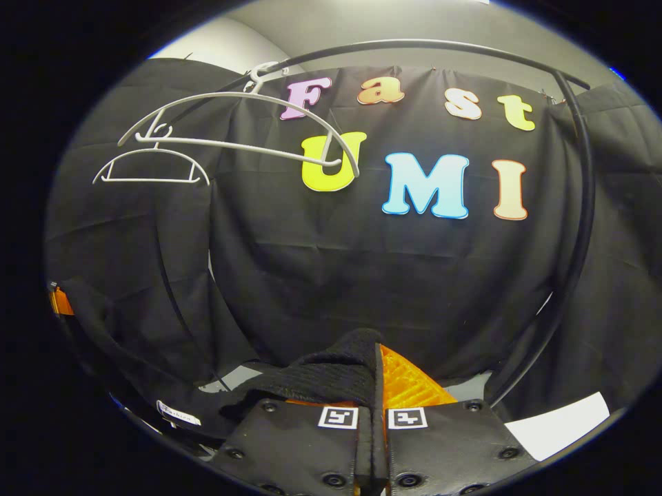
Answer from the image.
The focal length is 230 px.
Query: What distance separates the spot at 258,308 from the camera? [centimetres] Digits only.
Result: 110
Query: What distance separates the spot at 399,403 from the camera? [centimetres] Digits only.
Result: 7
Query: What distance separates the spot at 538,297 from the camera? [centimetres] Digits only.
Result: 66
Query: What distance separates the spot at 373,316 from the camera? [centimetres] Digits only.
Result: 94
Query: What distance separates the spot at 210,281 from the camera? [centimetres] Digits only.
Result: 113
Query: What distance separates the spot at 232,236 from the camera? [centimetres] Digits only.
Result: 105
